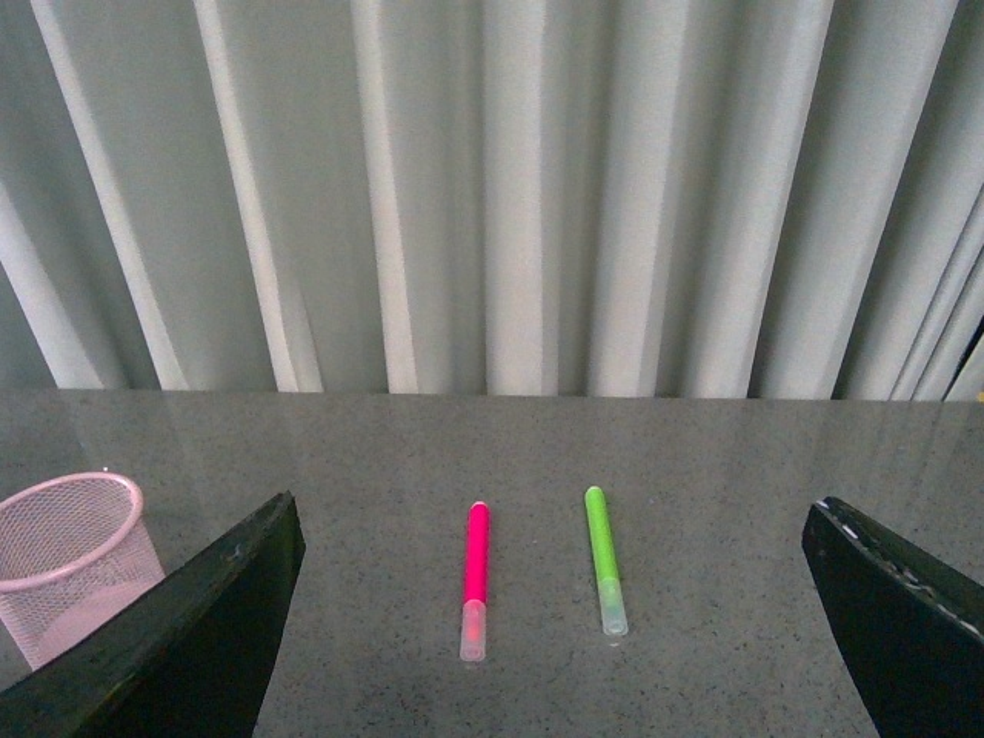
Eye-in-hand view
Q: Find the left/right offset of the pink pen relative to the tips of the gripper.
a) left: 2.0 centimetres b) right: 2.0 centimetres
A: a) left: 2.0 centimetres
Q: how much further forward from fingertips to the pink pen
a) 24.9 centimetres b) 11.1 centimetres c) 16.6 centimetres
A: a) 24.9 centimetres
